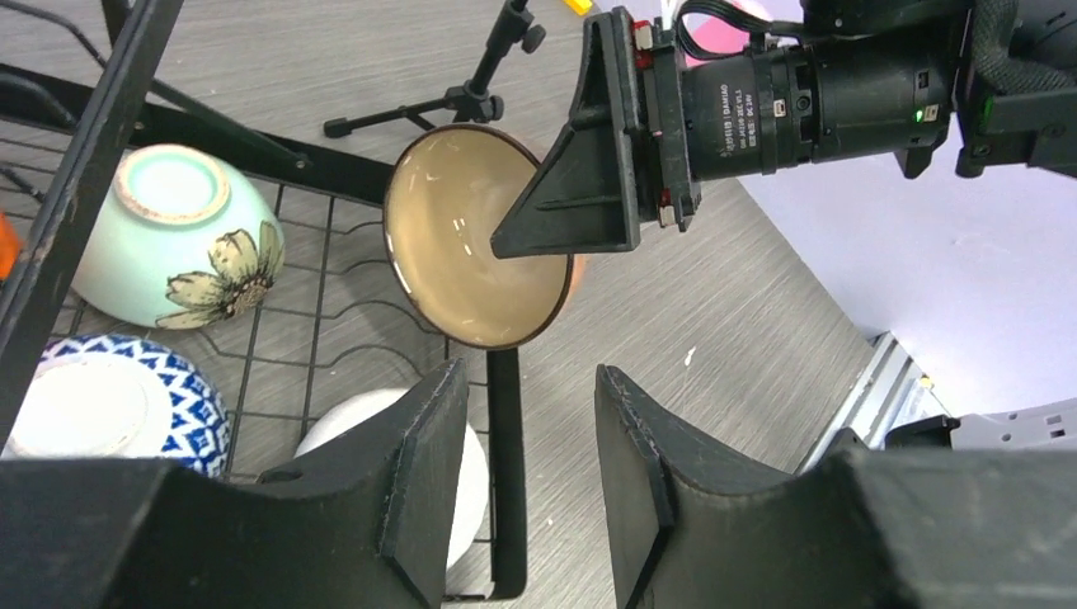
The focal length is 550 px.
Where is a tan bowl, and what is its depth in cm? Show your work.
Pixel: (488, 298)
Opposite edges: (435, 129), (512, 347)
Size in the image = √((512 - 435)² + (347 - 129)²) = 231 px
Real size ≈ 13.2 cm
Distance from the camera = focal length · real size / size in the image = 550 · 13.2 / 231 = 31.4 cm
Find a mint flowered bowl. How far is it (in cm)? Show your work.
Pixel: (180, 263)
Opposite edges: (155, 327), (221, 162)
Size in the image = √((221 - 155)² + (327 - 162)²) = 178 px
Real size ≈ 10.2 cm
Distance from the camera = focal length · real size / size in the image = 550 · 10.2 / 178 = 31.5 cm
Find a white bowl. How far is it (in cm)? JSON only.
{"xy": [473, 494], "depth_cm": 31.1}
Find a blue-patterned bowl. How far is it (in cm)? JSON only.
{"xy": [121, 400], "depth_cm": 24.9}
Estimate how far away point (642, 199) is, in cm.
26.8
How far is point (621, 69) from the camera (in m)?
0.23
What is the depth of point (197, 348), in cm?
34.4
